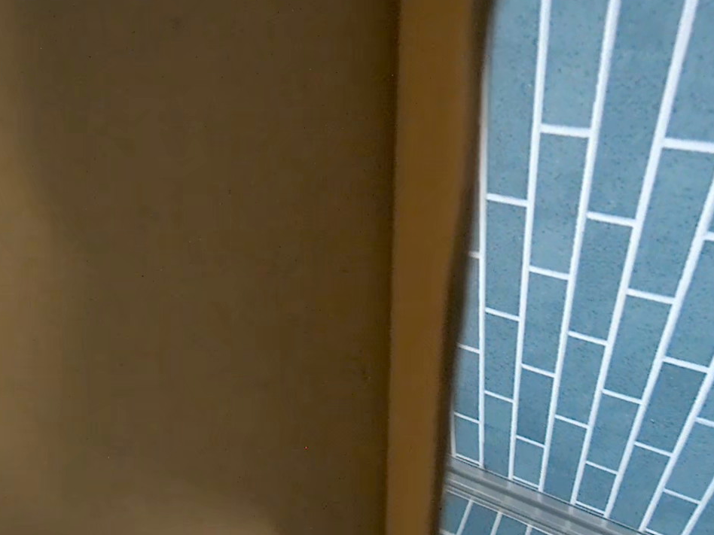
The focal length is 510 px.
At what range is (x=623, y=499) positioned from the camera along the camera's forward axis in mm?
573

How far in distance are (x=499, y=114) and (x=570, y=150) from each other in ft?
0.192

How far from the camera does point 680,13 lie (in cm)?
29.6

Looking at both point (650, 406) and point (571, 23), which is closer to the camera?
point (571, 23)

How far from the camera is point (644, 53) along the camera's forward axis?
12.45 inches

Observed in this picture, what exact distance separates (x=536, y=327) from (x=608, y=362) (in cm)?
7.1

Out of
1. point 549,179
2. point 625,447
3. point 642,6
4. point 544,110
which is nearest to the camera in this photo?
point 642,6

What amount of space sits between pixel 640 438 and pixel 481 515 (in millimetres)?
260

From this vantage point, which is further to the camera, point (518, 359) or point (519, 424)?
point (519, 424)

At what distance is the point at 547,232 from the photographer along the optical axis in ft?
1.386

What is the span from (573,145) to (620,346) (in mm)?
190

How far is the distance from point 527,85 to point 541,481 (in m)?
0.482

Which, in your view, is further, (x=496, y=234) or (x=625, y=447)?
(x=625, y=447)

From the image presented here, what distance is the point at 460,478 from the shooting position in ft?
2.257

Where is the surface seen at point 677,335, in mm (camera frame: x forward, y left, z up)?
(414, -273, -55)

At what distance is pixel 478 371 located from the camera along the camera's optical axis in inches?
22.48

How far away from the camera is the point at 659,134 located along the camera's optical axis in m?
0.337

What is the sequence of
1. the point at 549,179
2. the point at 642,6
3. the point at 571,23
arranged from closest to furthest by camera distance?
the point at 642,6 → the point at 571,23 → the point at 549,179

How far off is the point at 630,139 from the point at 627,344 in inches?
7.33

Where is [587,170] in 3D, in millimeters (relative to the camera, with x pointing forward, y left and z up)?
(377, -175, 68)

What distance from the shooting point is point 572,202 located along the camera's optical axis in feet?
1.304

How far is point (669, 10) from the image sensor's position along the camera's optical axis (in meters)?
0.297

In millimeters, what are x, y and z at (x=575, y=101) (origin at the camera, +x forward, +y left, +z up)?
(354, -155, 109)
